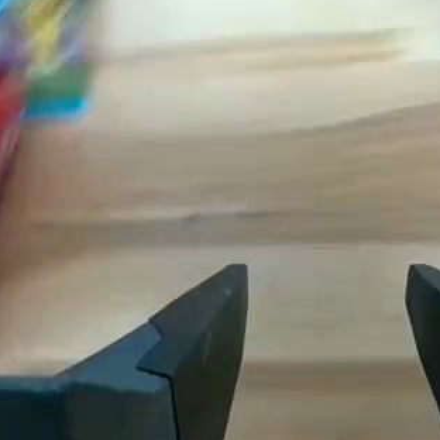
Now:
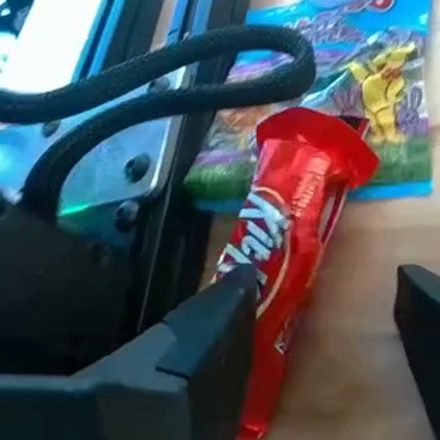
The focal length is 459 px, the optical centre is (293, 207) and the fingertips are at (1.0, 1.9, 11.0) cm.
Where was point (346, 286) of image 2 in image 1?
[19, 188]
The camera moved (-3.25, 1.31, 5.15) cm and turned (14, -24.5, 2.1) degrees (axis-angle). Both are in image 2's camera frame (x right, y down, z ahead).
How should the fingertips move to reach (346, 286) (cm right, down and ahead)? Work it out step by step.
In image 1: (19, 188)
Lens distortion: small
Corrected for the turn = (19, 188) rotated by (-14, 24.5, -2.1) degrees = (241, 303)
Parallax in x = 241 − 346 = -105 px
Pixels from centre = 241 − 293 = -52 px
Depth = (focal length × move right − pixels from centre × move ahead) ÷ parallax = (459 × (-3.25) − (-52) × 5.15) ÷ (-105) = (-1491.75 − (-267.8)) ÷ (-105) = -1223.95 ÷ (-105) = 11.7 cm
Right of the camera = (x − centre x) × depth ÷ focal length = (346 − 293) × 11.7 ÷ 459 = 1.4 cm
Down from the camera = (y − centre y) × depth ÷ focal length = (286 − 207) × 11.7 ÷ 459 = 2.0 cm
Offset = (right, down, depth) − fingertips = (1.4, 2.0, 11.7) − (1.0, 1.9, 11.0) = (0.4, 0.1, 0.7) cm
Between the fingers? maybe
